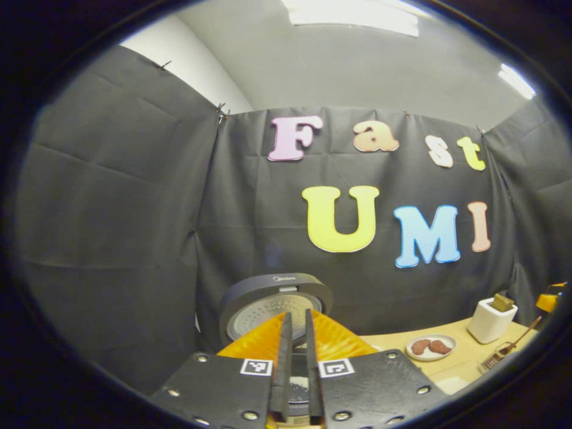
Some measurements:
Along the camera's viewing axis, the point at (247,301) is 279 millimetres out.
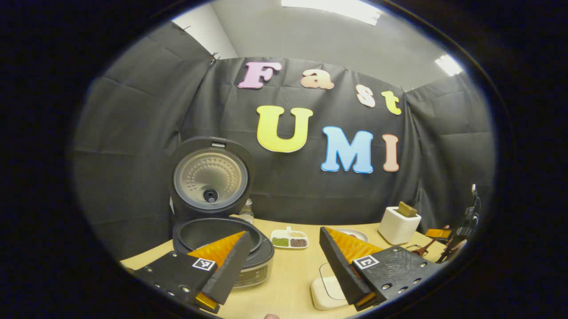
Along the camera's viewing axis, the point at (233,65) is 924 millimetres out.
